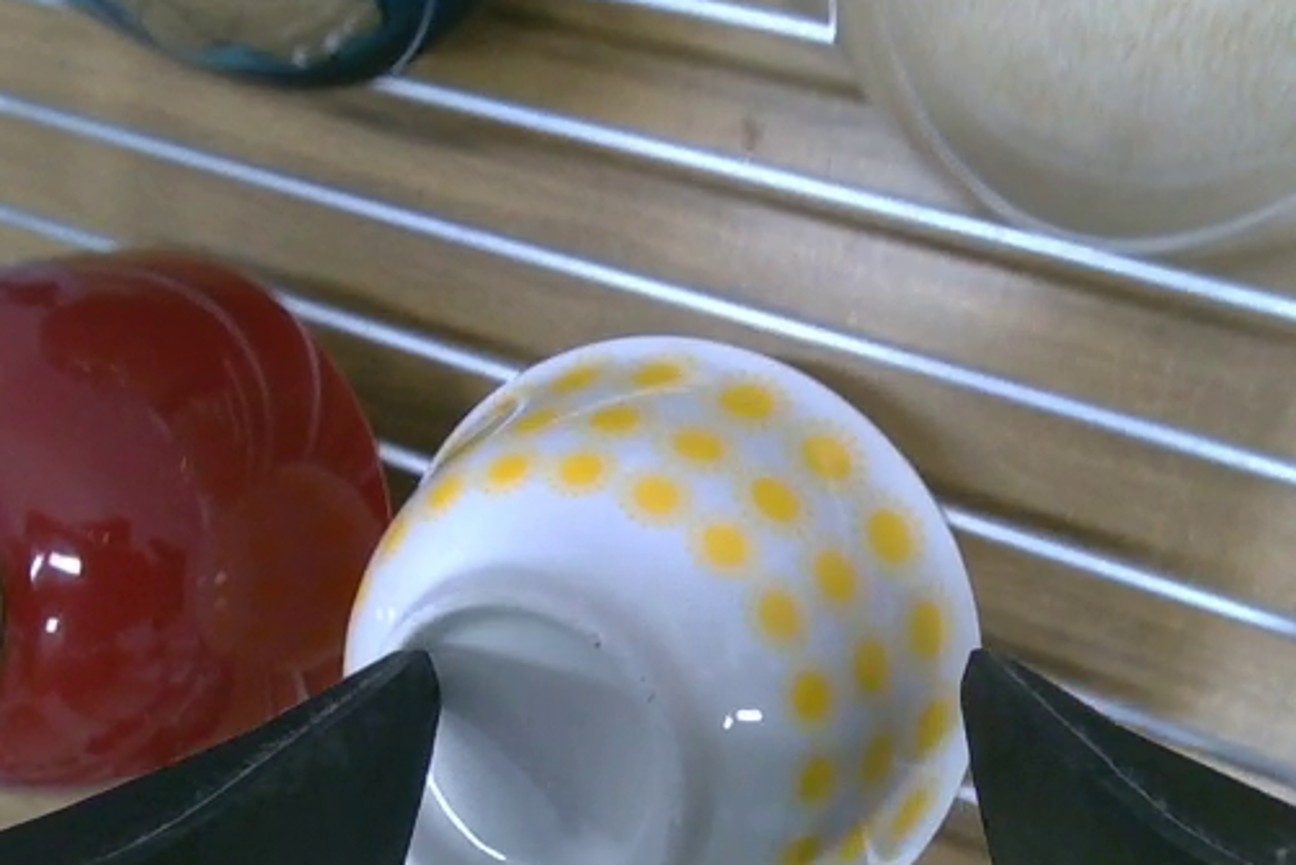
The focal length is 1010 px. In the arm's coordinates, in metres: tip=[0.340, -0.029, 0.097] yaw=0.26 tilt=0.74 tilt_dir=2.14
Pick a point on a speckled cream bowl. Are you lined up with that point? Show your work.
Speckled cream bowl: pixel (685, 592)
Going straight down, the gripper lands at: (696, 679)
Offset right in the image ~ 0.002 m
Offset up in the image ~ 0.016 m
Image right, in the arm's axes = (cos(yaw), sin(yaw)) = (cos(0.26), sin(0.26)) = (0.966, 0.257)
Image up, in the arm's axes = (-sin(yaw), cos(yaw)) = (-0.257, 0.966)
Move = offset right * image right + offset up * image up = 0.002 * (0.966, 0.257) + 0.016 * (-0.257, 0.966) = (-0.002, 0.016) m
Target = tip + move = (0.340, -0.029) + (-0.002, 0.016) = (0.338, -0.013) m
Distance to move = sqrt((-0.002)**2 + 0.016**2) = 0.016 m
Lined up (within 0.02 m)? 0.016 < 0.02, so yes
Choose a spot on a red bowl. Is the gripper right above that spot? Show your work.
Red bowl: pixel (151, 499)
Going straight down, the gripper lands at: (696, 679)
Offset right in the image ~ -0.098 m
Offset up in the image ~ 0.024 m
Image right, in the arm's axes = (cos(yaw), sin(yaw)) = (cos(0.26), sin(0.26)) = (0.966, 0.257)
Image up, in the arm's axes = (-sin(yaw), cos(yaw)) = (-0.257, 0.966)
Move = offset right * image right + offset up * image up = -0.098 * (0.966, 0.257) + 0.024 * (-0.257, 0.966) = (-0.101, -0.002) m
Target = tip + move = (0.340, -0.029) + (-0.101, -0.002) = (0.239, -0.031) m
Distance to move = sqrt((-0.101)**2 + (-0.002)**2) = 0.101 m
Lined up (within 0.02 m)? 0.101 >= 0.02, so no
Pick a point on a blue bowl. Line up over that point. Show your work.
Blue bowl: pixel (305, 3)
Going straight down, the gripper lands at: (696, 679)
Offset right in the image ~ -0.069 m
Offset up in the image ~ 0.104 m
Image right, in the arm's axes = (cos(yaw), sin(yaw)) = (cos(0.26), sin(0.26)) = (0.966, 0.257)
Image up, in the arm's axes = (-sin(yaw), cos(yaw)) = (-0.257, 0.966)
Move = offset right * image right + offset up * image up = -0.069 * (0.966, 0.257) + 0.104 * (-0.257, 0.966) = (-0.093, 0.083) m
Target = tip + move = (0.340, -0.029) + (-0.093, 0.083) = (0.247, 0.054) m
Distance to move = sqrt((-0.093)**2 + 0.083**2) = 0.125 m
Lined up already (within 0.02 m)? 0.125 >= 0.02, so no
